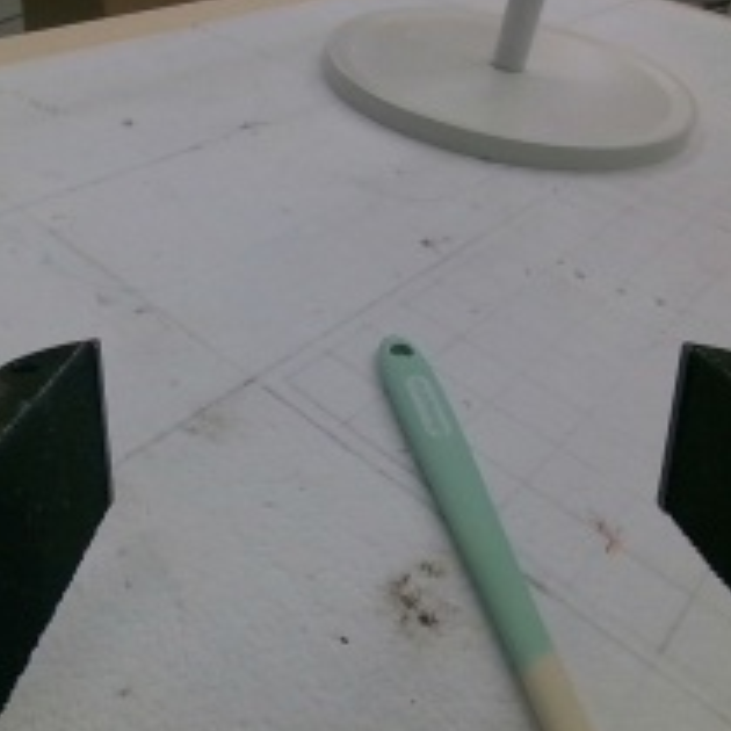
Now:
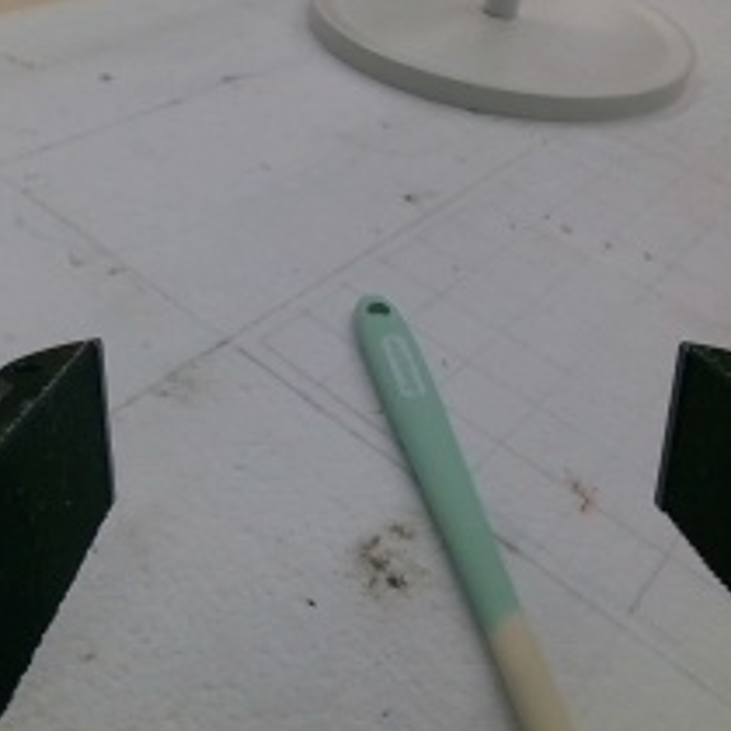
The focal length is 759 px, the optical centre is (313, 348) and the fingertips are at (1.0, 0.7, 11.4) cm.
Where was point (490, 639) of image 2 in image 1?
[523, 678]
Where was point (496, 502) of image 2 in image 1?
[522, 542]
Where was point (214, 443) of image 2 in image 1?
[243, 480]
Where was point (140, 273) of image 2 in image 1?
[167, 312]
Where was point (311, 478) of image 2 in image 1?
[340, 516]
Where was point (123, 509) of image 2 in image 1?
[153, 541]
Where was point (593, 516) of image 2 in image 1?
[619, 557]
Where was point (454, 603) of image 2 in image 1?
[485, 642]
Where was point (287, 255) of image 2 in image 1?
[309, 297]
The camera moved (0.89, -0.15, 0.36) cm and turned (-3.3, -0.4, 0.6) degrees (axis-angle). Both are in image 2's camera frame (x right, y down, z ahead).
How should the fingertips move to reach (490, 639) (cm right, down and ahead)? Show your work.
Same point in image 1: (523, 678)
Lens distortion: small
Without the rotation = (523, 678) rotated by (3.3, 0.4, -0.6) degrees = (527, 626)
Parallax in x = 527 - 490 = 37 px
Pixels from centre = 527 - 313 = 214 px
Depth = (focal length · move right - pixels from centre · move ahead) / parallax = (759 · 0.89 - 214 · 0.36) / 37 = (675.51 - 77.04) / 37 = 598.47 / 37 = 16.2 cm
Right of the camera = (x - centre x) · depth / focal length = (490 - 313) · 16.2 / 759 = 3.8 cm
Down from the camera = (y - centre y) · depth / focal length = (639 - 348) · 16.2 / 759 = 6.2 cm
Offset = (right, down, depth) - fingertips = (3.8, 6.2, 16.2) - (1.0, 0.7, 11.4) = (2.8, 5.5, 4.8) cm
Would closing now pinch that exact spot? no
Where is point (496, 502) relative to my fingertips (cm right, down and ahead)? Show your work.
Same point in image 1: (522, 542)
Lens distortion: small
Without the rotation = (522, 542) rotated by (3.3, 0.4, -0.6) degrees = (527, 494)
Parallax in x = 527 - 496 = 31 px
Pixels from centre = 527 - 313 = 214 px
Depth = (focal length · move right - pixels from centre · move ahead) / parallax = (759 · 0.89 - 214 · 0.36) / 31 = (675.51 - 77.04) / 31 = 598.47 / 31 = 19.3 cm
Right of the camera = (x - centre x) · depth / focal length = (496 - 313) · 19.3 / 759 = 4.7 cm
Down from the camera = (y - centre y) · depth / focal length = (502 - 348) · 19.3 / 759 = 3.9 cm
Offset = (right, down, depth) - fingertips = (4.7, 3.9, 19.3) - (1.0, 0.7, 11.4) = (3.7, 3.2, 7.9) cm
Would closing now pinch that exact spot? no
